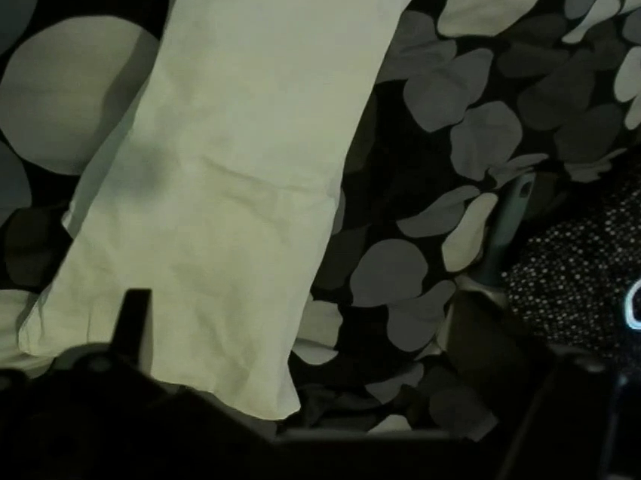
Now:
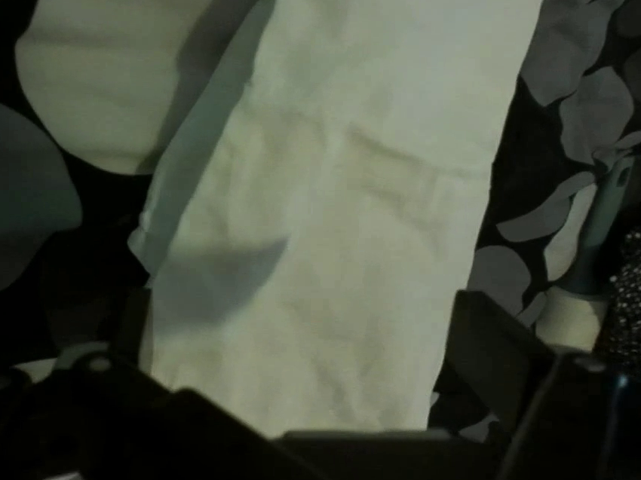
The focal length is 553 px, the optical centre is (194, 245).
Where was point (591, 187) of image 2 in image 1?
[489, 196]
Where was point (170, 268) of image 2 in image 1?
[82, 240]
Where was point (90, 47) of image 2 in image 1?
[39, 97]
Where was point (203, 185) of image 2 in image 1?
[104, 189]
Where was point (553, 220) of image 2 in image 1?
[447, 222]
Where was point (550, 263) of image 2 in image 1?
[448, 257]
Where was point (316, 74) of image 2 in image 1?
[175, 126]
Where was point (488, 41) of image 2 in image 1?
[324, 99]
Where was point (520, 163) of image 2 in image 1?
[407, 175]
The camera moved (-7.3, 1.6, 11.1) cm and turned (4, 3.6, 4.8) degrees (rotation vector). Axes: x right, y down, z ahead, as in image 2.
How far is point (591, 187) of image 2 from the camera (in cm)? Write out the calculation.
In image 1: (489, 196)
Lens distortion: small
Corrected for the turn = (489, 196) rotated by (-4, -3.6, -4.8) degrees = (441, 213)
Shift in x = 441 − 591 = -150 px
Pixels from centre = 441 − 194 = 247 px
Depth = (focal length × move right − pixels from centre × move ahead) ÷ shift = (553 × (-7.3) − 247 × 11.1) ÷ (-150) = (-4036.9 − 2741.7) ÷ (-150) = -6778.6 ÷ (-150) = 45.2 cm
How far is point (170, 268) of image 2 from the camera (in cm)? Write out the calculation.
In image 1: (82, 240)
Lens distortion: small
Corrected for the turn = (82, 240) rotated by (-4, -3.6, -4.8) degrees = (47, 290)
Shift in x = 47 − 170 = -123 px
Pixels from centre = 47 − 194 = -147 px
Depth = (focal length × move right − pixels from centre × move ahead) ÷ shift = (553 × (-7.3) − (-147) × 11.1) ÷ (-123) = (-4036.9 − (-1631.7)) ÷ (-123) = -2405.2 ÷ (-123) = 19.6 cm
